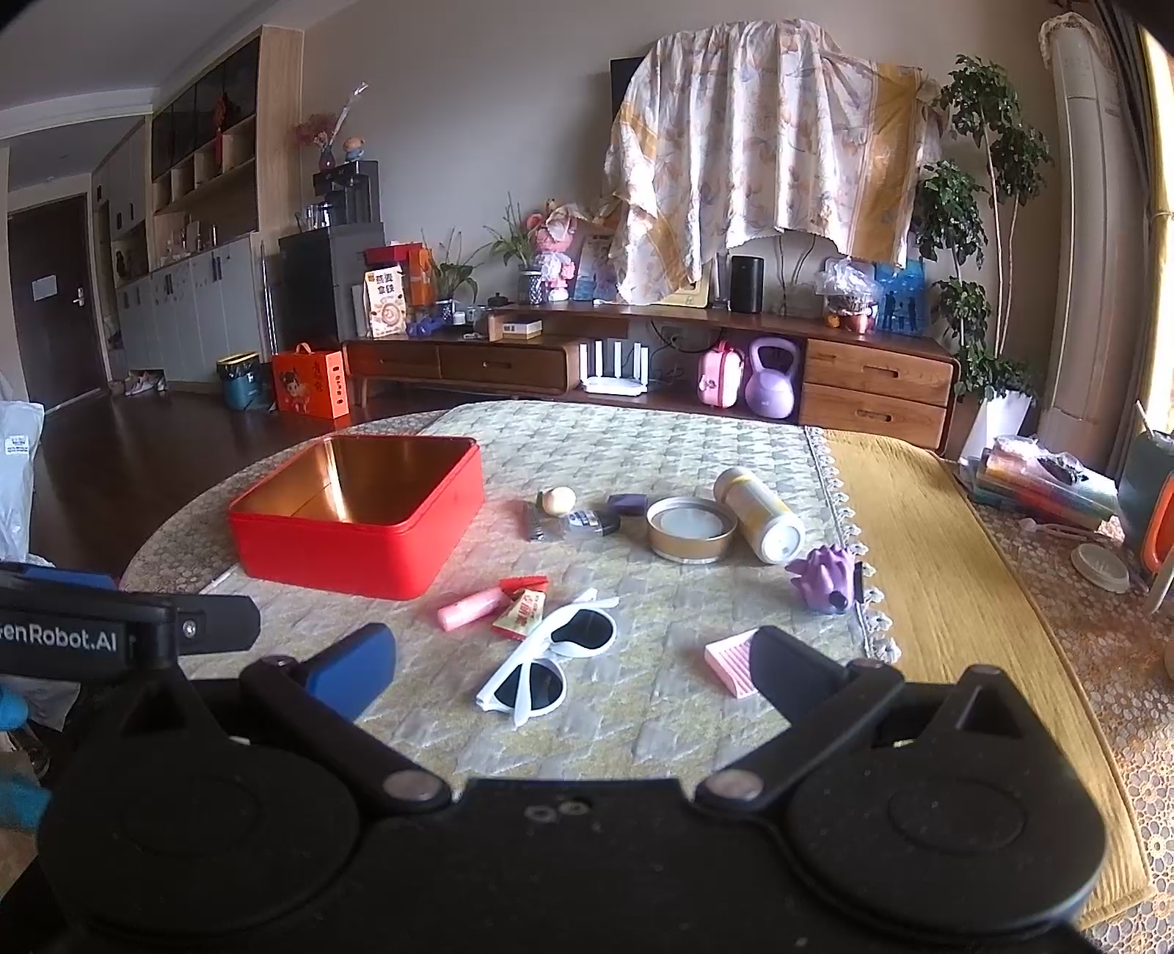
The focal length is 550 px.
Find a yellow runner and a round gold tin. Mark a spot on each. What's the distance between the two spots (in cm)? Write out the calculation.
Yellow runner: at (954, 588), depth ~ 38.3 cm
Round gold tin: at (690, 529), depth ~ 44.7 cm
Difference in the image plane ~ 23.5 cm
Depth difference = 44.7 - 38.3 = 6.4 cm
Straight-line distance = sqrt(difference in the image plane**2 + depth difference**2) = sqrt(23.5**2 + 6.4**2) = 24.4 cm
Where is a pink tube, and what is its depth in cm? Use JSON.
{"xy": [473, 610], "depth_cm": 36.8}
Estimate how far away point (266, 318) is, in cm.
254.6
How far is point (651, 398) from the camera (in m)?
1.98
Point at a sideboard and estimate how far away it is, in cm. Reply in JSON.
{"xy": [660, 368], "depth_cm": 211.8}
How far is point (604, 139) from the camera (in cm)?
181.2
